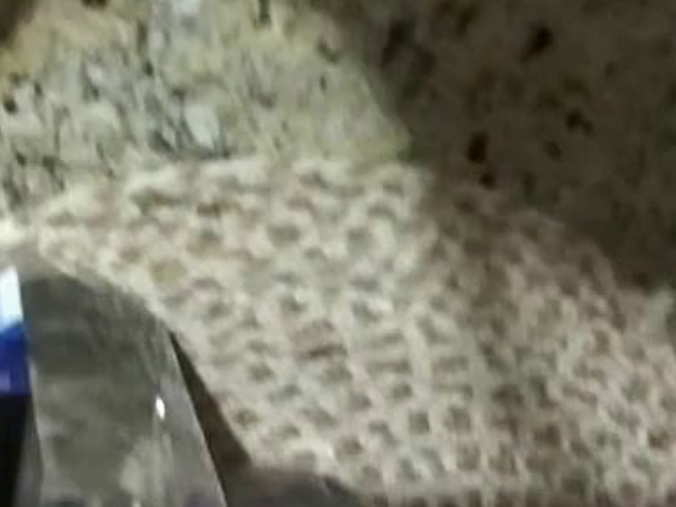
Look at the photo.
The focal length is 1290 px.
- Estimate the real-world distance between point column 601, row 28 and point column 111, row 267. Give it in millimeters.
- 160 millimeters
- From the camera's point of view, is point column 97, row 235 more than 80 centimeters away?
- no
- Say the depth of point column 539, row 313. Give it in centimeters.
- 42.8 centimeters
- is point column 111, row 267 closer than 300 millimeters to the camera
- no
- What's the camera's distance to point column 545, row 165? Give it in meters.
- 0.411 meters
